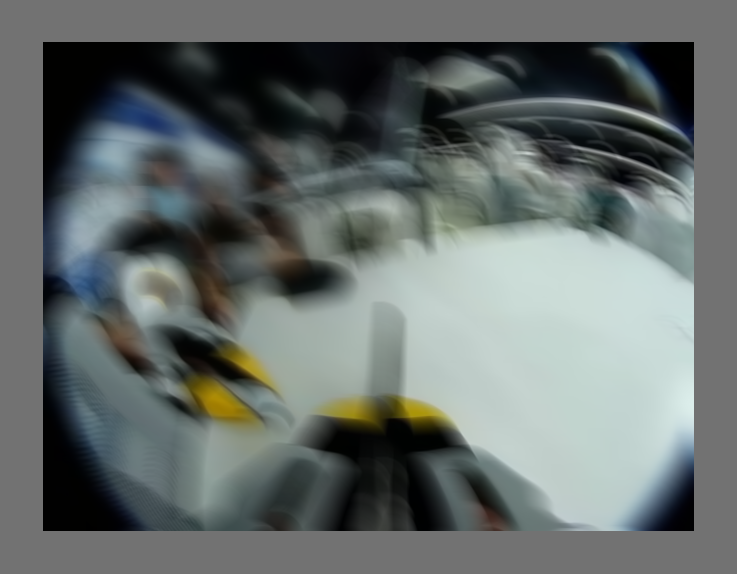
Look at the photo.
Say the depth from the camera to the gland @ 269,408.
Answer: I'd estimate 11.0 cm.
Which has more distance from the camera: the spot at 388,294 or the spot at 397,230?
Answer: The spot at 397,230 is further.
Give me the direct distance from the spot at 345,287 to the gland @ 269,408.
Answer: Around 20.2 cm, point to point.
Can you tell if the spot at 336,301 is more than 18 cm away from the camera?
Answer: yes
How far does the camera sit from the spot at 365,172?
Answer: Around 31.7 cm.
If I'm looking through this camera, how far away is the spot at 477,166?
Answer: 417.0 cm or so.
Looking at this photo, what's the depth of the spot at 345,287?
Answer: Depth: 29.3 cm.
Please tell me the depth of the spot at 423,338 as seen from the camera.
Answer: Around 18.3 cm.
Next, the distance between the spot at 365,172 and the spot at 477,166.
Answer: Approximately 543.1 cm.
